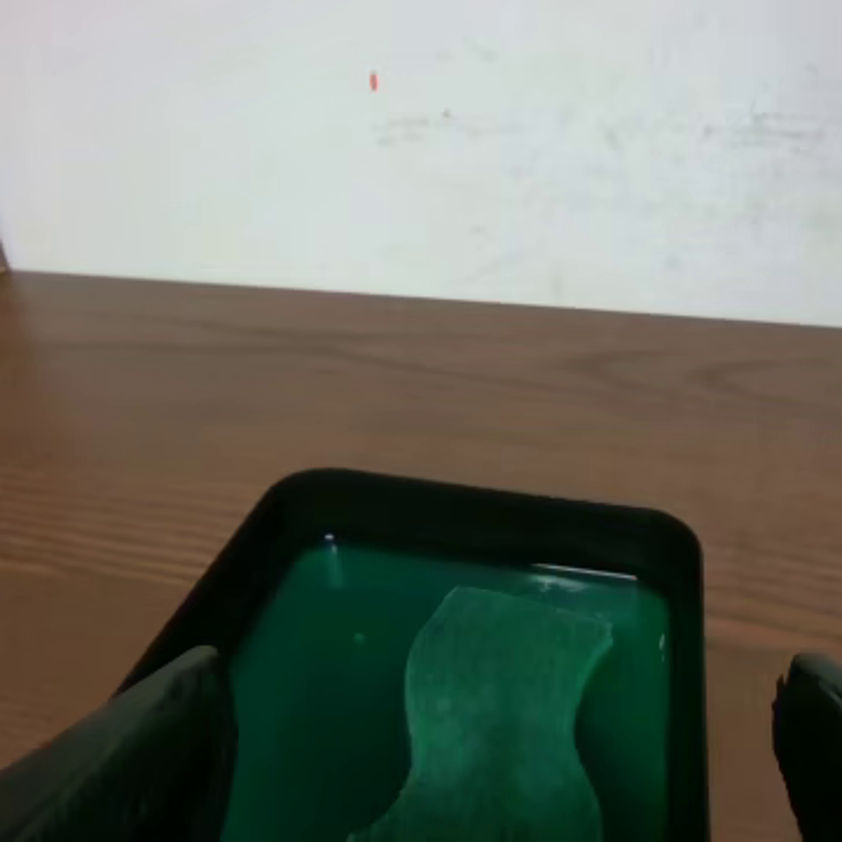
The green sponge located at column 504, row 658 lies ahead of the gripper tips, along the gripper axis, by 135 millimetres.
